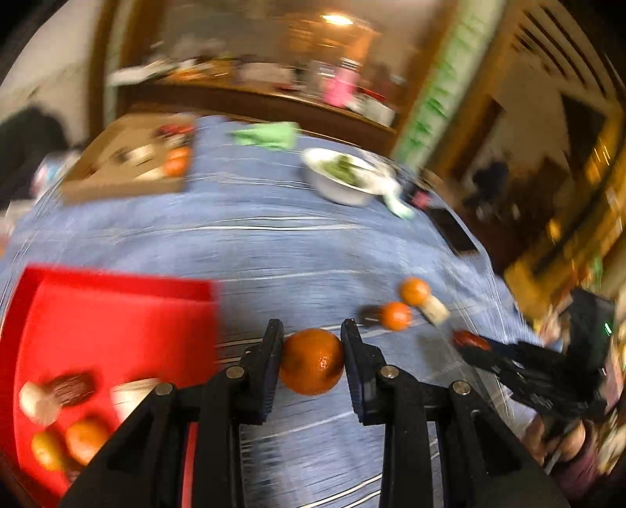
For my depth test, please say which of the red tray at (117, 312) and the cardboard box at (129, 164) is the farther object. the cardboard box
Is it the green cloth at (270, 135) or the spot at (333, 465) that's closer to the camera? the spot at (333, 465)
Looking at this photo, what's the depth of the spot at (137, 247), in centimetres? 21.7 cm
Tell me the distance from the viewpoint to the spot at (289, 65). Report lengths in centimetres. 72.1 cm
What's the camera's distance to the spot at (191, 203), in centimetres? 28.2 cm
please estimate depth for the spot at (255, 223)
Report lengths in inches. 11.8 in
